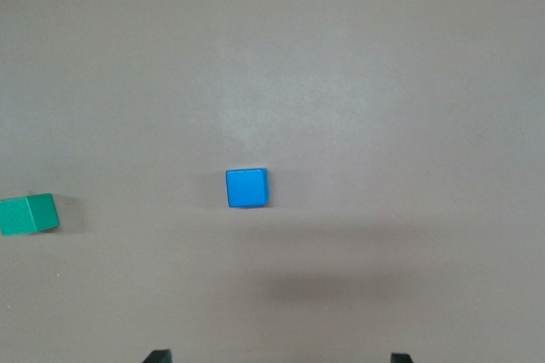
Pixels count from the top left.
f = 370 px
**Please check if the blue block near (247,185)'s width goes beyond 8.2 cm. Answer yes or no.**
No

